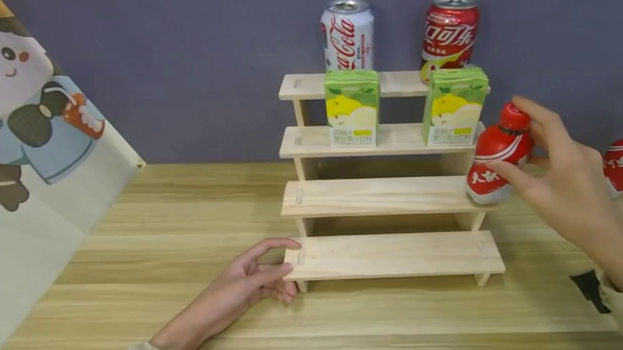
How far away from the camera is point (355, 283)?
0.481 meters

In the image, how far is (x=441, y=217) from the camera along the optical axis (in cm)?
56.8

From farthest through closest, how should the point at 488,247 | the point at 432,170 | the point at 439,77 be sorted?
1. the point at 432,170
2. the point at 488,247
3. the point at 439,77

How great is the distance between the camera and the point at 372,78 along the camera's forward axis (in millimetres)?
380

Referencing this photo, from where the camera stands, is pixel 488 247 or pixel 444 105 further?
pixel 488 247

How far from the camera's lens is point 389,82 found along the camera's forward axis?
1.526 feet

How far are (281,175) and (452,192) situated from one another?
34.2 centimetres

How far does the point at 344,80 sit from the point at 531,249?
398mm

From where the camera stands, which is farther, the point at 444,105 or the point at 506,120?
the point at 444,105

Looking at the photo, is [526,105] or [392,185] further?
[392,185]

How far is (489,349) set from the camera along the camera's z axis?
383mm

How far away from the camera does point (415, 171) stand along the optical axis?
618 mm

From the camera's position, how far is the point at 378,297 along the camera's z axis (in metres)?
0.460

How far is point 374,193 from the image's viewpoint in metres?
0.456

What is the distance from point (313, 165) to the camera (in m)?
0.652

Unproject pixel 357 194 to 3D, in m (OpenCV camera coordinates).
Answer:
(0.064, 0.029, 0.458)

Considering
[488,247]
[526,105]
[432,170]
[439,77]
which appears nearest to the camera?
[526,105]

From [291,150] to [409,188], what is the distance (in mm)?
173

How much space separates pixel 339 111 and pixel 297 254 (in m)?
0.224

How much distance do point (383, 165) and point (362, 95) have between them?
0.273 metres

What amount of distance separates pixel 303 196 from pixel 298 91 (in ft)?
0.532

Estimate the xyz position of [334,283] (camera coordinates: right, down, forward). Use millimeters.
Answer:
(34, 174, 488)

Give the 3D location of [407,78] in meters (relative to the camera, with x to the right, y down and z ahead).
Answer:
(0.143, -0.161, 0.477)
